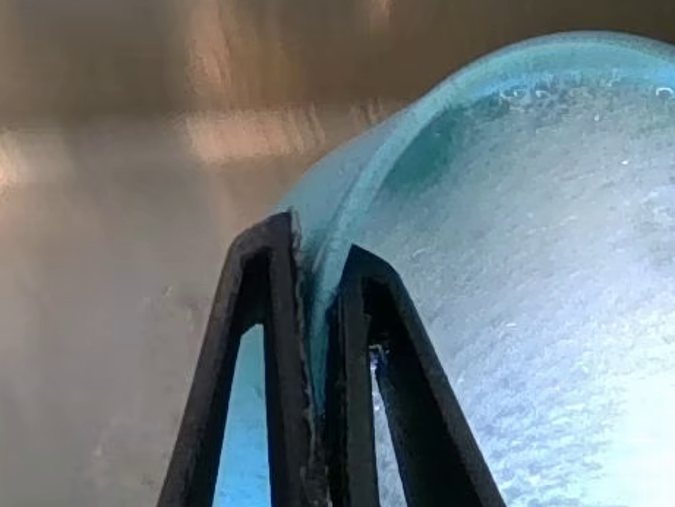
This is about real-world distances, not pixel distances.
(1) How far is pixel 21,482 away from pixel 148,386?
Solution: About 0.069 meters
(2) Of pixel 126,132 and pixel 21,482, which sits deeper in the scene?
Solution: Pixel 126,132
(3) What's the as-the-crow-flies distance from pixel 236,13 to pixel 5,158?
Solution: About 0.130 meters
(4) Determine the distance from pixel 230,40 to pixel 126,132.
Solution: About 0.077 meters
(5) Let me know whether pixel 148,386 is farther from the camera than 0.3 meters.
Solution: Yes
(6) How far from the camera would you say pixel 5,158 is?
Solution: About 0.430 meters
